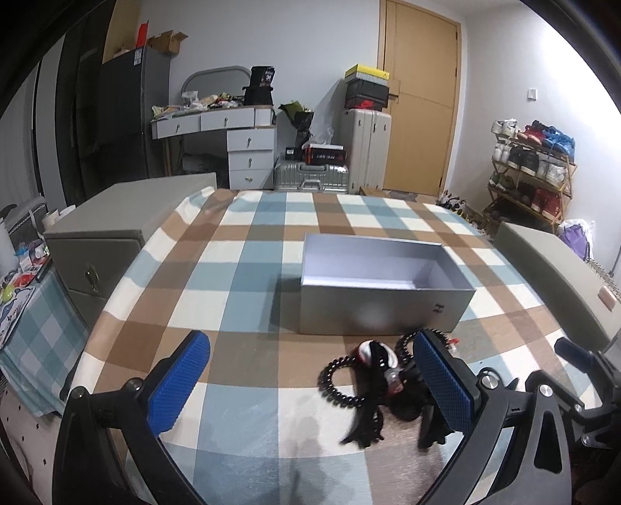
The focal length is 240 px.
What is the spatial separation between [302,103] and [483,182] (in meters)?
1.772

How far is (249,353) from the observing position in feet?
0.695

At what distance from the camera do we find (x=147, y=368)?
177 mm

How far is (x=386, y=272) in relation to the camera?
0.307 meters

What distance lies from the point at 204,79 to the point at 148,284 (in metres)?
2.088

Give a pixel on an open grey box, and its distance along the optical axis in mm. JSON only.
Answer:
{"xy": [384, 307], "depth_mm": 215}

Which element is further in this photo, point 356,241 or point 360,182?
point 360,182

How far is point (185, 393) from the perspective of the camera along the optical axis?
0.075 meters

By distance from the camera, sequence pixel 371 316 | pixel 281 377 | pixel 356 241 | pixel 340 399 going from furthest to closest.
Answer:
1. pixel 356 241
2. pixel 371 316
3. pixel 281 377
4. pixel 340 399

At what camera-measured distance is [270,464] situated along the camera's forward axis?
0.127 m

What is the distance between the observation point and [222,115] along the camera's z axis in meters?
1.331

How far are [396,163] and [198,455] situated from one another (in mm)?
2464

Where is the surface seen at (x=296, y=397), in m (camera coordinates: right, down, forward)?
(-0.012, 0.110, 0.178)

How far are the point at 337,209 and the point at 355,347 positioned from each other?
1.195ft

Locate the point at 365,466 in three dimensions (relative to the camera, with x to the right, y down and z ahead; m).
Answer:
(0.041, 0.149, 0.127)

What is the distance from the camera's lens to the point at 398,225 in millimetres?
478

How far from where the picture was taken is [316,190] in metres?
1.488

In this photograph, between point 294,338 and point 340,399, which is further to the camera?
point 294,338
